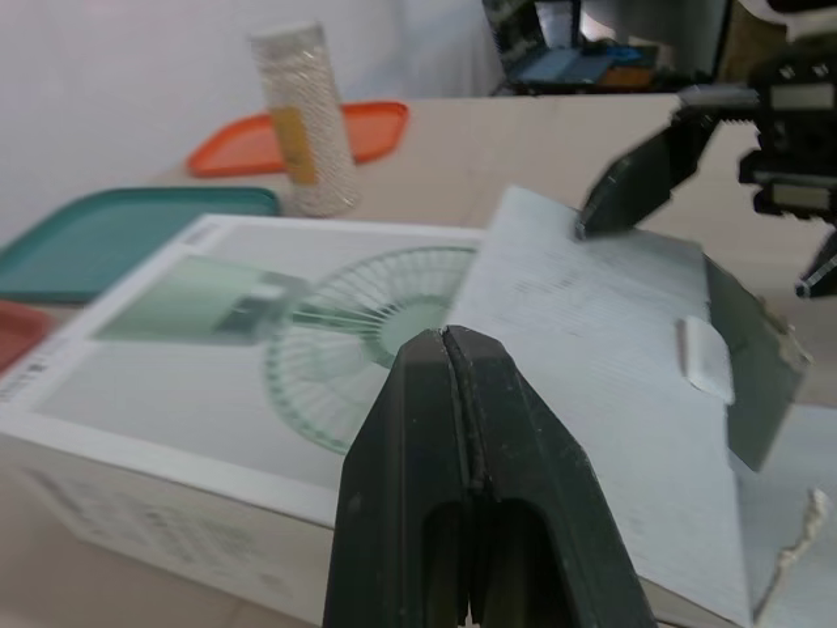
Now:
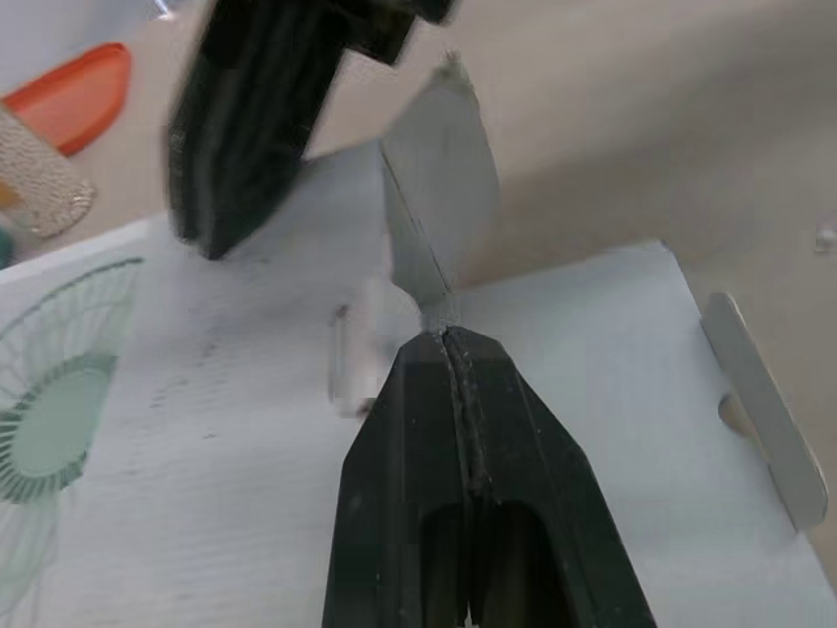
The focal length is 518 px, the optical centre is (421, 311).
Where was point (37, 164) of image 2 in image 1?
[339, 161]
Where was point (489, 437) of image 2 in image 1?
on the gripper
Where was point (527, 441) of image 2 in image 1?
on the gripper
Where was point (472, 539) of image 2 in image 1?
on the gripper
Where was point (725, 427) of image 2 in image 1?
out of view
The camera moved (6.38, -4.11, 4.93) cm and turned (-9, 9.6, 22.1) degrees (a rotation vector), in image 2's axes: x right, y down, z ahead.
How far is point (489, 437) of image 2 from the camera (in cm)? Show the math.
Same point in image 1: it moves with the camera, so can't triangulate
Depth by eye ≈ 6.3 cm
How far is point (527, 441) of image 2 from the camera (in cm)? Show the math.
Same point in image 1: it moves with the camera, so can't triangulate
Depth by eye ≈ 6.4 cm
